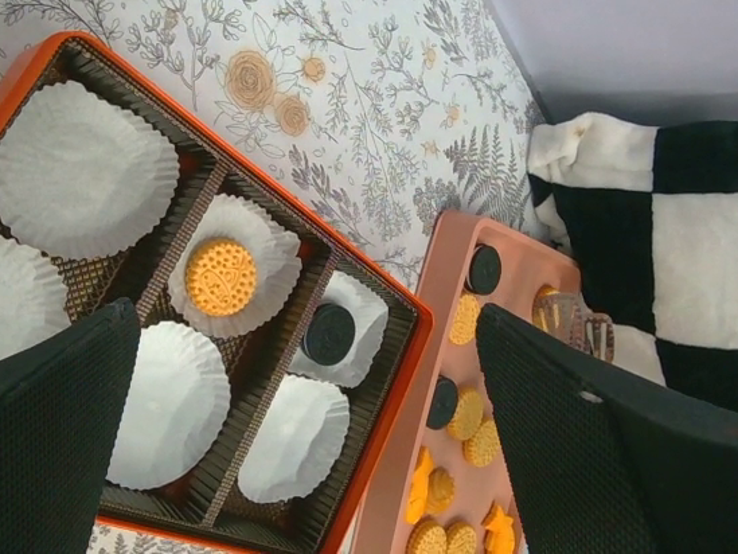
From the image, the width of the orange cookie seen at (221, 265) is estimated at 1.9 in.
